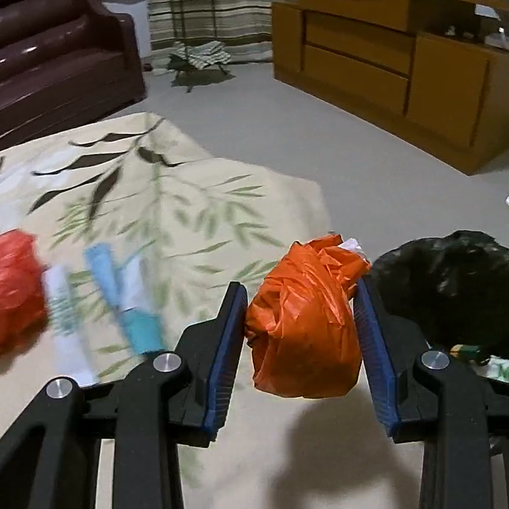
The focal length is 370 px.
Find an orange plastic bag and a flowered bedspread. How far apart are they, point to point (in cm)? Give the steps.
Orange plastic bag: pixel (302, 335), depth ≈ 9.4 cm
Flowered bedspread: pixel (125, 188), depth ≈ 30.1 cm
Gap across the image ≈ 16.1 cm
Depth gap = 30.1 − 9.4 = 20.7 cm
Distance = √(gap across the image² + depth gap²) = √(16.1² + 20.7²) = 26.2 cm
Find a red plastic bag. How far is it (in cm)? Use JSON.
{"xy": [1, 313], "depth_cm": 15.9}
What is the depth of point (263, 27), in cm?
227.1
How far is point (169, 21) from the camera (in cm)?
216.5
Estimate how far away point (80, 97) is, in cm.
163.8
